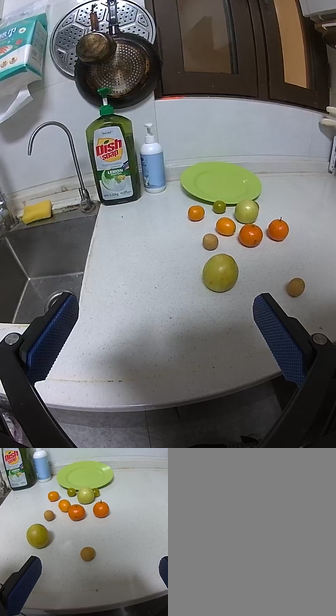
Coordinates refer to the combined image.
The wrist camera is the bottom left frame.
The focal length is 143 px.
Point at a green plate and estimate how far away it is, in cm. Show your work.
Location: (85, 475)
Endpoints: (57, 479), (113, 471)
Size in pixels = √((113 - 57)² + (479 - 471)²) = 57 px
Real size ≈ 22.2 cm
Depth = focal length × real size / size in pixels = 143 × 22.2 / 57 = 55.7 cm
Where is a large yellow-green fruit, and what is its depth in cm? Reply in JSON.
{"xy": [37, 535], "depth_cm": 26.0}
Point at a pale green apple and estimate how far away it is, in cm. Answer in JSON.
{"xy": [85, 495], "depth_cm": 39.3}
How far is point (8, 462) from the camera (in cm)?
43.5
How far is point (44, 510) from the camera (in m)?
0.393
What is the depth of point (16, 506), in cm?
42.0
